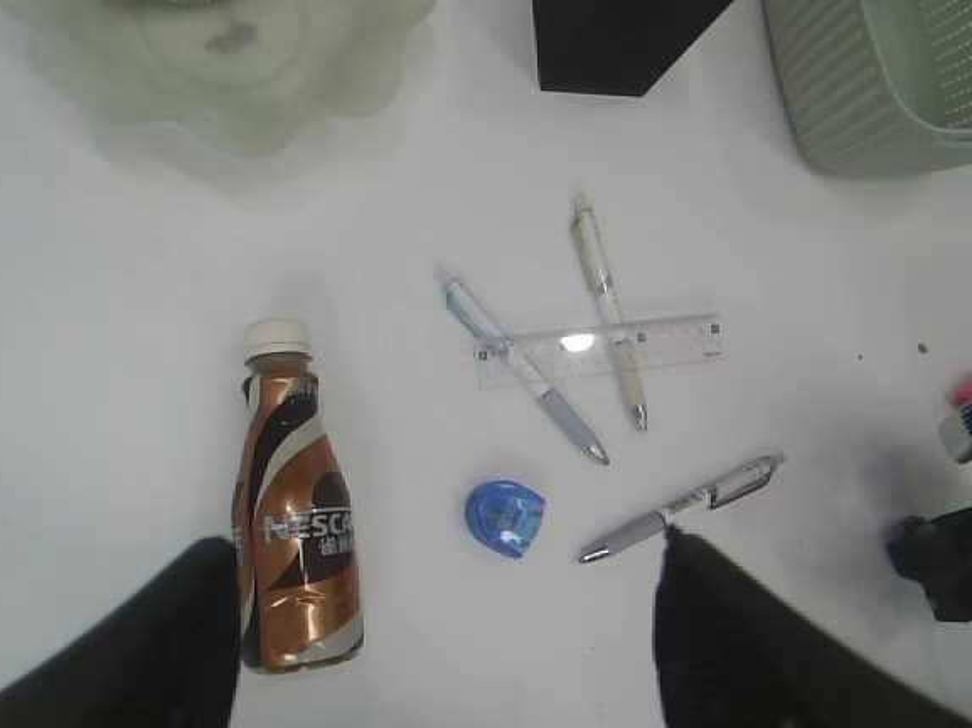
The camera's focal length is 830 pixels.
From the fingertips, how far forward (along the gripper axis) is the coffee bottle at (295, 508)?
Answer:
Still 0.229 metres.
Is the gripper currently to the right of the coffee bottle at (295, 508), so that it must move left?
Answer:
Yes.
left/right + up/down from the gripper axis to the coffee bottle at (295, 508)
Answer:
It's 0.067 metres left and 0.119 metres down.
